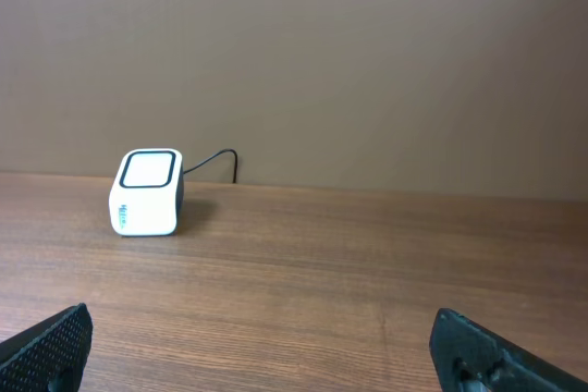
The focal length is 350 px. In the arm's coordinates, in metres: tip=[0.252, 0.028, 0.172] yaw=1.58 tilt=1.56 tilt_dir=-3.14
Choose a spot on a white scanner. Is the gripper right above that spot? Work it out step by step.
White scanner: pixel (147, 191)
Where the gripper would land: below the image
Gap right in the image ≈ -0.153 m
Gap up in the image ≈ 0.357 m
Image right, in the arm's axes = (cos(yaw), sin(yaw)) = (cos(1.58), sin(1.58)) = (-0.009, 1.000)
Image up, in the arm's axes = (-sin(yaw), cos(yaw)) = (-1.000, -0.009)
Move = gap right * image right + gap up * image up = -0.153 * (-0.009, 1.000) + 0.357 * (-1.000, -0.009) = (-0.356, -0.156) m
Target = tip + move = (0.252, 0.028) + (-0.356, -0.156) = (-0.104, -0.128) m
Length of the move = sqrt((-0.356)^2 + (-0.156)^2) = 0.389 m
Lined up (within 0.02 m)? 0.389 >= 0.02, so no
